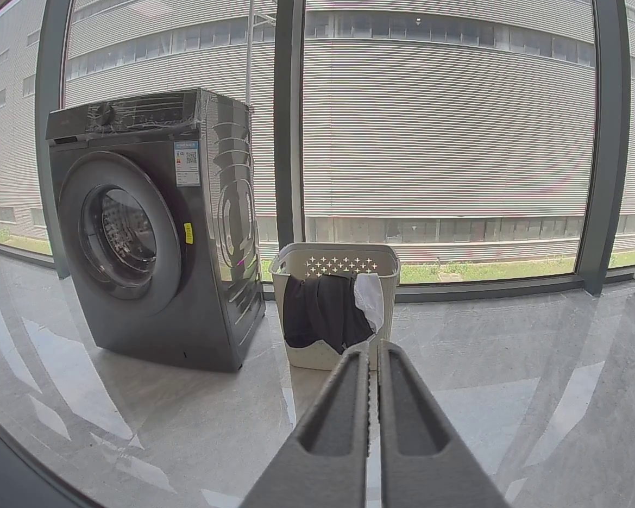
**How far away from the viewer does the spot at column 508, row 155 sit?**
38.7 in

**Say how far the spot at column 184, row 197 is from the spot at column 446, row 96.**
39.9 in

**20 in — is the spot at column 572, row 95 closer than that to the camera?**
no

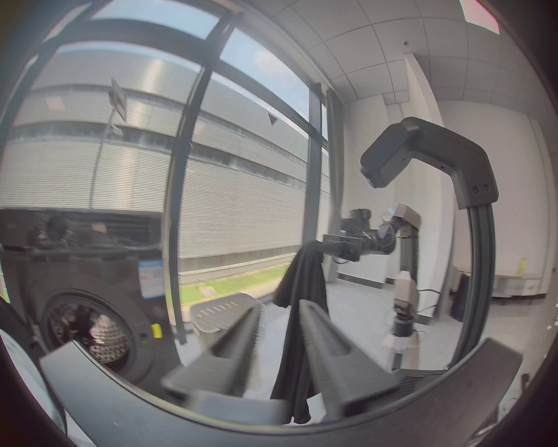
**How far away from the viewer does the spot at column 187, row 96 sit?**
29.1 in

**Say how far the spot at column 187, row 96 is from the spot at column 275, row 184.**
40.8 in

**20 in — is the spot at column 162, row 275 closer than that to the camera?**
yes

